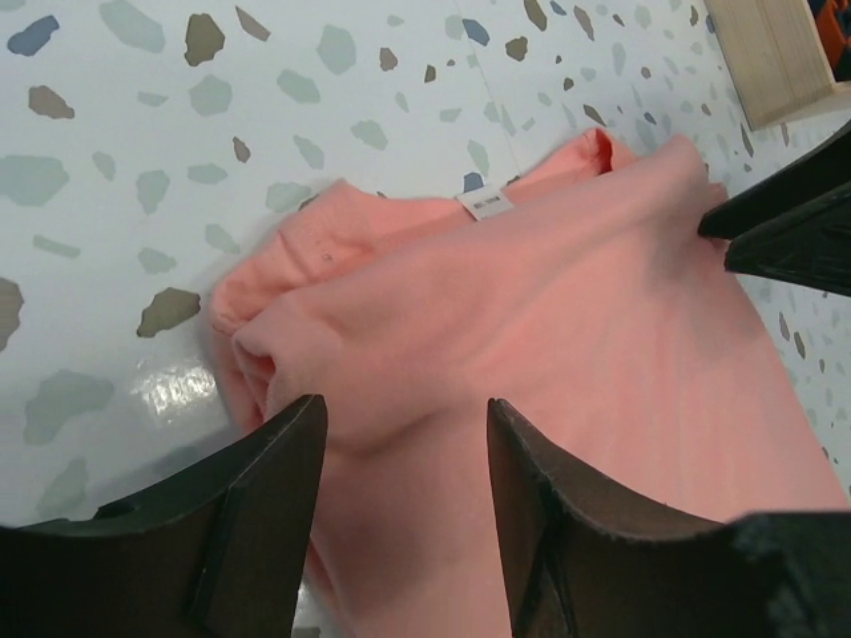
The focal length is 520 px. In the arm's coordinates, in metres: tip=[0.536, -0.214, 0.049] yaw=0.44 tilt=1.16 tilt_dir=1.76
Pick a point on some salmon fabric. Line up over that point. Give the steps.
Salmon fabric: pixel (583, 306)
Where the gripper would land: (383, 412)
Gap right in the picture ≈ 0.090 m
Gap up in the picture ≈ 0.048 m
Picture right, in the arm's axes = (cos(yaw), sin(yaw)) = (cos(0.44), sin(0.44)) = (0.905, 0.426)
Picture up, in the arm's axes = (-sin(yaw), cos(yaw)) = (-0.426, 0.905)
Move = gap right × picture right + gap up × picture up = 0.090 × (0.905, 0.426) + 0.048 × (-0.426, 0.905) = (0.061, 0.082) m
New position = tip + move = (0.536, -0.214) + (0.061, 0.082) = (0.597, -0.132) m
Length of the move = √(0.061² + 0.082²) = 0.102 m
Already lined up (within 0.02 m)? 0.102 ≥ 0.02, so no
